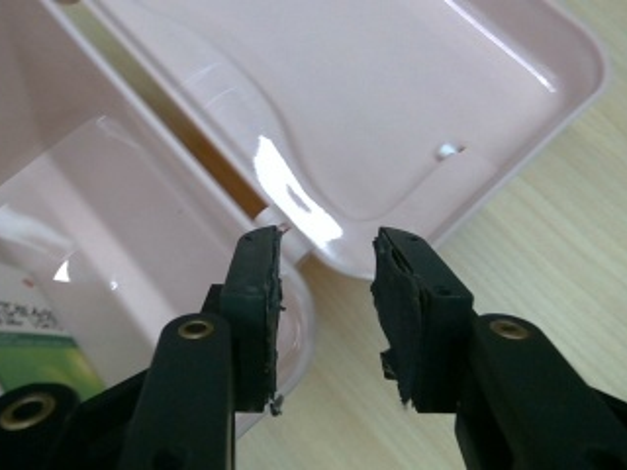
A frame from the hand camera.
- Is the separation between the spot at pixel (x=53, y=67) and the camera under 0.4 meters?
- Yes
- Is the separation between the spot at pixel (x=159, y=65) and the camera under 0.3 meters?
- Yes
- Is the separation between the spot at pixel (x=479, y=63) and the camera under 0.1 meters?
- No
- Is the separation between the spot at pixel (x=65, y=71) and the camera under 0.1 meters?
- No
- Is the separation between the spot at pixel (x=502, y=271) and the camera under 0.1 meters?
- No
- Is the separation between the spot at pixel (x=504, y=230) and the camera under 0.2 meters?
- No
